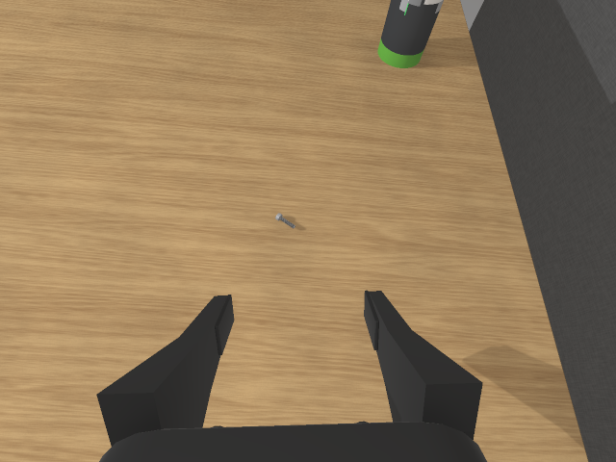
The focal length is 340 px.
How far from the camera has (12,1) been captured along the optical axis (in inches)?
14.58

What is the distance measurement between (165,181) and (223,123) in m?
0.077

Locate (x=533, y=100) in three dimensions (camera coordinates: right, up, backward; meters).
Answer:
(0.501, 0.289, -0.751)

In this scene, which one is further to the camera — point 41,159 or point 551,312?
point 551,312

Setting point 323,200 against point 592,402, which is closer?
point 323,200

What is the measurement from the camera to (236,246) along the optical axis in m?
0.252

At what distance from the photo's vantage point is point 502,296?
0.248 metres

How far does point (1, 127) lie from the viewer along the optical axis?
289 mm

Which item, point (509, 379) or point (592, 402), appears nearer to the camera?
point (509, 379)

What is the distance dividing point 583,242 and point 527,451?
21.02 inches

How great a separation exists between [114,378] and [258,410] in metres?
0.090

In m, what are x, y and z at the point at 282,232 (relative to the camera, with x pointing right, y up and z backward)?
(-0.020, -0.001, -0.261)

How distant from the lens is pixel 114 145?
0.945 feet

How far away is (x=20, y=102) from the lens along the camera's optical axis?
0.304 m

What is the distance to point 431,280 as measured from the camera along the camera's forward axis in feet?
0.822

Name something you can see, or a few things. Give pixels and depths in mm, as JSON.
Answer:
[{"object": "bolt", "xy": [285, 220], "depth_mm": 261}]

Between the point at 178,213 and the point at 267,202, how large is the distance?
69 mm

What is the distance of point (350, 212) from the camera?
0.273 meters
